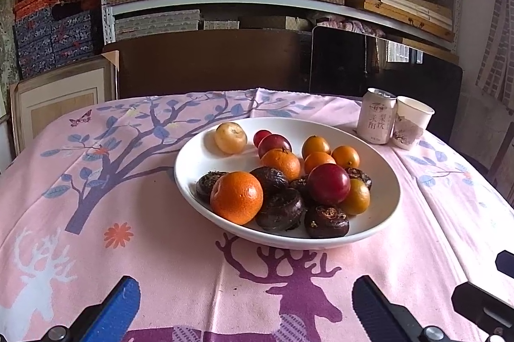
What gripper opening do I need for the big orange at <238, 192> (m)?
My estimate is 0.042m.
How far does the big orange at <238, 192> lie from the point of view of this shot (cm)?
Close to 20.4cm.
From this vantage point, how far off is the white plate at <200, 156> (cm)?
About 31.4cm from the camera.
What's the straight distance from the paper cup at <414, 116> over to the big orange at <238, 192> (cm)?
About 35.4cm.
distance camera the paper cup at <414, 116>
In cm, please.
The paper cup at <414, 116> sits about 35.1cm away.
